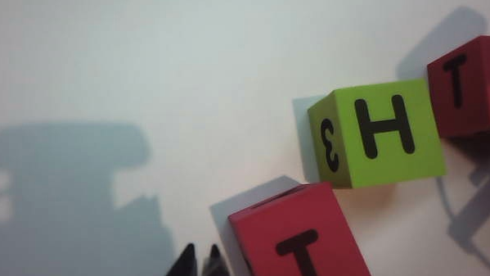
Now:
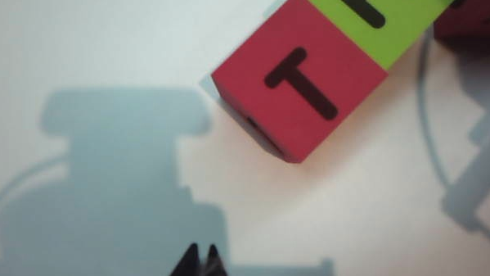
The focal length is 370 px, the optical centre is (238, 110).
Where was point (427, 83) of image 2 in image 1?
hidden
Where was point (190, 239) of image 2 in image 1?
[161, 271]
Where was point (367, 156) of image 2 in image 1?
hidden
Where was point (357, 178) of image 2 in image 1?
hidden
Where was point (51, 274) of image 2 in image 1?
out of view
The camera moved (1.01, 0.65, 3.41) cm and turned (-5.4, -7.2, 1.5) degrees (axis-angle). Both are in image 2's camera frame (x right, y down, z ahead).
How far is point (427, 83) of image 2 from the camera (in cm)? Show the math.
Same point in image 1: hidden, so can't triangulate
Depth: about 19.3 cm
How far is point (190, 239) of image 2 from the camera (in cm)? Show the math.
Same point in image 1: (161, 271)
Lens distortion: small
Without the rotation = (161, 271) rotated by (5.4, 7.2, -1.5) degrees = (214, 230)
Disparity in x = 214 - 190 = 24 px
Pixels from centre = 214 - 238 = -24 px
Depth = (focal length * move right - pixels from centre * move ahead) / disparity = (370 * 1.01 - (-24) * 3.41) / 24 = (373.7 - (-81.84)) / 24 = 455.54 / 24 = 19.0 cm
